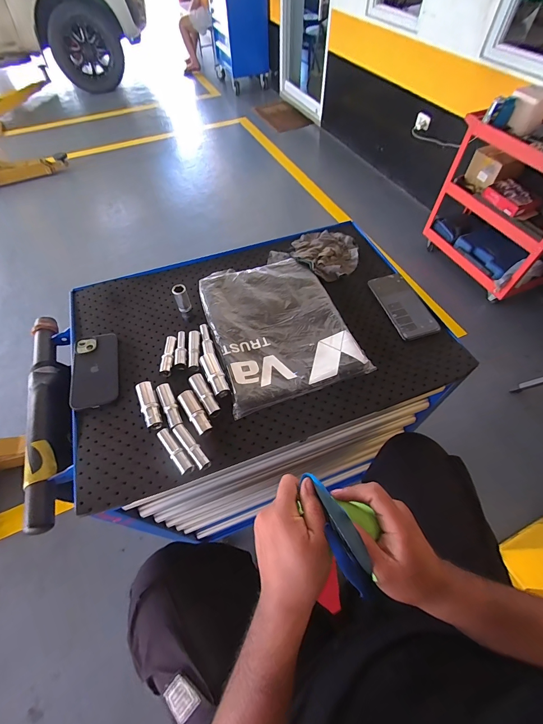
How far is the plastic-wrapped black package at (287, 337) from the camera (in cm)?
59.2
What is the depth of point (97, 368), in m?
0.55
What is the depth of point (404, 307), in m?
0.61
